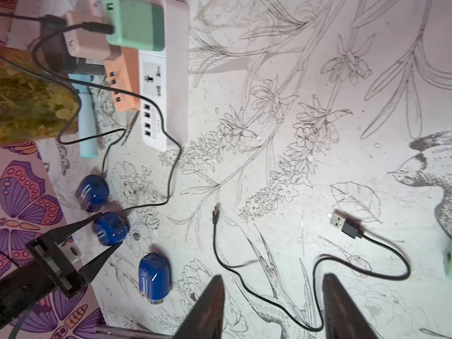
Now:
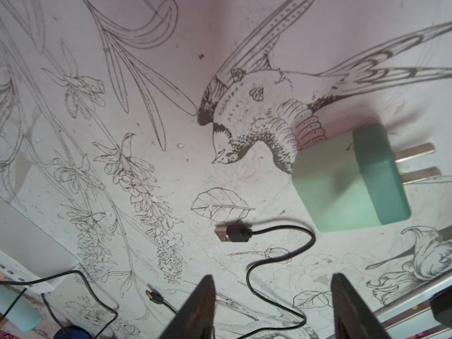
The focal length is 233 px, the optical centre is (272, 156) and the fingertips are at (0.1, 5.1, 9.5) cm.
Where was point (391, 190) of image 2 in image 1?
out of view
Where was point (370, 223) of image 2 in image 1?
out of view
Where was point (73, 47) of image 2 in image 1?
[377, 43]
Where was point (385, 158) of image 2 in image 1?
out of view
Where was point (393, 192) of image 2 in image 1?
out of view
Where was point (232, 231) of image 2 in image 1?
[350, 223]
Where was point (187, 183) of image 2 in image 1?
[350, 168]
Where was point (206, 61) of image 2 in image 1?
out of view
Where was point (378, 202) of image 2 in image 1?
out of view
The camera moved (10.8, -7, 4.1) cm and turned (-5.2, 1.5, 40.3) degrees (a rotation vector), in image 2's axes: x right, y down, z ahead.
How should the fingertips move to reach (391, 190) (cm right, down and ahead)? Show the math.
Match in image 1: out of view, so can't triangulate
Depth by eye ≈ 10.0 cm
Right of the camera = (x - centre x) × depth / focal length = (391 - 272) × 10.0 / 233 = 5.1 cm
Down from the camera = (y - centre y) × depth / focal length = (190 - 156) × 10.0 / 233 = 1.5 cm
Offset = (right, down, depth) - fingertips = (5.1, 1.5, 10.0) - (0.1, 5.1, 9.5) = (5.0, -3.6, 0.5) cm
Would the fingertips close on that exact spot? no
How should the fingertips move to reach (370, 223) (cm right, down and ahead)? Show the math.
Match in image 1: out of view, so can't triangulate
Depth by eye ≈ 11.3 cm
Right of the camera ≈ 4.8 cm
Down from the camera ≈ 3.1 cm
Offset = (right, down, depth) - fingertips = (4.8, 3.1, 11.3) - (0.1, 5.1, 9.5) = (4.7, -2.0, 1.8) cm
Would the fingertips close on that exact spot? no
